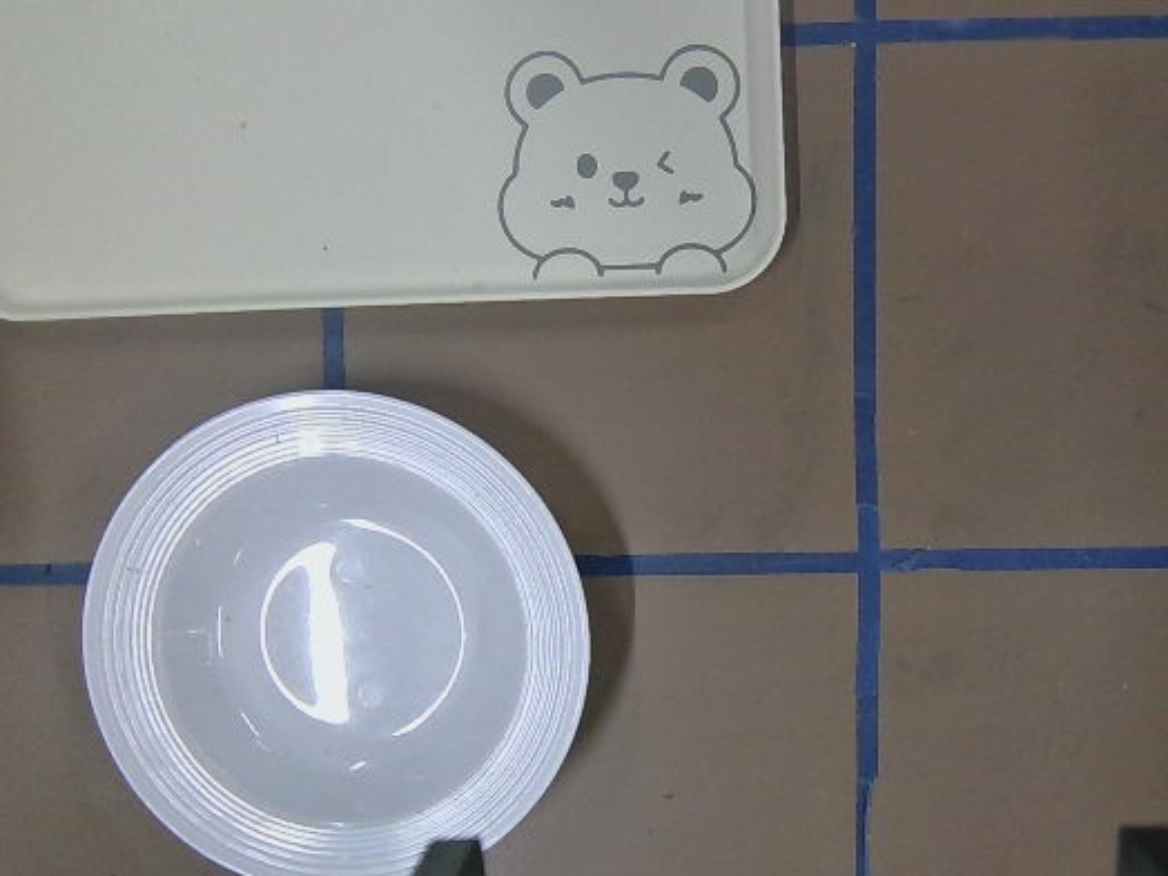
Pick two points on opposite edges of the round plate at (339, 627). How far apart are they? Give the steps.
Physical size ≈ 22.3 cm
Edge pixels: (85, 643), (587, 643)
Apparent size = 587 - 85 = 502 px
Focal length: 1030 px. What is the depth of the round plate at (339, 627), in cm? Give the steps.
Distance = focal length · physical size / apparent size = 1030 · 22.3 / 502 = 45.8 cm
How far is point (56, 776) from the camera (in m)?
0.486
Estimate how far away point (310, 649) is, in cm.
47.2
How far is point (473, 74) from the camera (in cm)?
45.8
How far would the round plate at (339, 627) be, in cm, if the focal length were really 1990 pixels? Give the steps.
Distance = focal length · physical size / apparent size = 1990 · 22.3 / 502 = 88.4 cm
